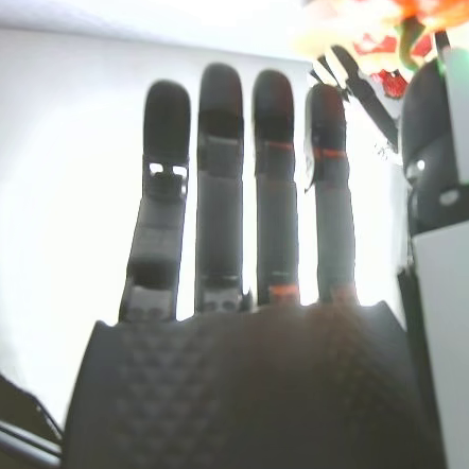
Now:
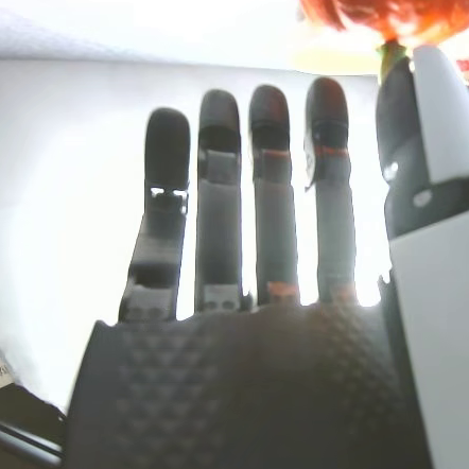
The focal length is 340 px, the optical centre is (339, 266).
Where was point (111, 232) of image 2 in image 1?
[100, 216]
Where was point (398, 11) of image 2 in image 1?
out of view
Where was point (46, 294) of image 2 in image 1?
[28, 277]
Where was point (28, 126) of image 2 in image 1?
[15, 100]
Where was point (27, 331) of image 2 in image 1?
[6, 316]
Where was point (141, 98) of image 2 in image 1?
[136, 79]
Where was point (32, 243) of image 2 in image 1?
[15, 223]
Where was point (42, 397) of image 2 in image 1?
[21, 386]
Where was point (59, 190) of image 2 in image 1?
[47, 169]
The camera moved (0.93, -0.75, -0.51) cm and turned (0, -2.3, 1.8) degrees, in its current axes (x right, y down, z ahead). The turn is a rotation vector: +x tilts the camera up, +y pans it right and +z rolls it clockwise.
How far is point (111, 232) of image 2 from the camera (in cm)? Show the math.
In image 1: (100, 216)
Lens distortion: too large to triangulate
Estimated depth: about 32.5 cm
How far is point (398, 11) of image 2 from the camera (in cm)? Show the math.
In image 1: out of view, so can't triangulate
Estimated depth: about 11.0 cm
